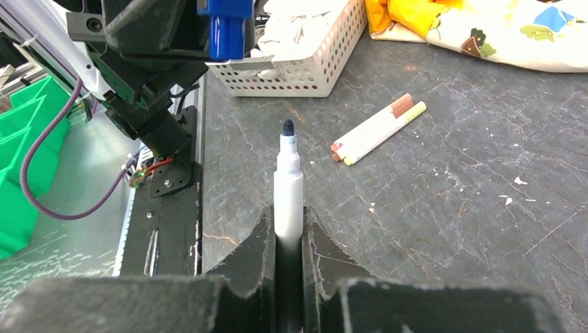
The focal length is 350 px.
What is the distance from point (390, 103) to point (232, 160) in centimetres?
23.6

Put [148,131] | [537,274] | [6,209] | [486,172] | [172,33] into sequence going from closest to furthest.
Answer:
1. [172,33]
2. [537,274]
3. [486,172]
4. [148,131]
5. [6,209]

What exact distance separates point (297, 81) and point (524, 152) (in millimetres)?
302

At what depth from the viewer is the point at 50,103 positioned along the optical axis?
76.4cm

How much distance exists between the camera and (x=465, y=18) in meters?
0.441

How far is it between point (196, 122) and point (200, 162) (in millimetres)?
105

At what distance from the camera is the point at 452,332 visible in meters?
0.031

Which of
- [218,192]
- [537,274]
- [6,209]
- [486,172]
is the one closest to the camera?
[537,274]

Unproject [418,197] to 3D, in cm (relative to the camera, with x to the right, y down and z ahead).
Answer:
(12.9, 3.3, 35.8)

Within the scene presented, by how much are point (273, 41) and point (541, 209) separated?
0.397 meters

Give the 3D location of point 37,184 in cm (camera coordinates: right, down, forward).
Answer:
(-47.4, 3.4, 63.6)

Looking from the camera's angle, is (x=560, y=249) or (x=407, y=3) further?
(x=407, y=3)

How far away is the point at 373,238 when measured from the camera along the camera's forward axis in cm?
34.9

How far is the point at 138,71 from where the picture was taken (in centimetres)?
26.9

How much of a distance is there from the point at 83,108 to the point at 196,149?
453 millimetres

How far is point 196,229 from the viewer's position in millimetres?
448

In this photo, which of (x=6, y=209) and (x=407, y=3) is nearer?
(x=407, y=3)

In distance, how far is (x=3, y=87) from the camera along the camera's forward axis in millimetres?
1131

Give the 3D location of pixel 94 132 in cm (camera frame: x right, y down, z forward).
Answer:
(-42.3, -7.1, 73.4)

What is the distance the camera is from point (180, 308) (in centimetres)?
3.2

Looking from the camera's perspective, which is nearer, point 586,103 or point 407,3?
point 586,103

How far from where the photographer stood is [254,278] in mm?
74

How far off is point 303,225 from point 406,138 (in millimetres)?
333
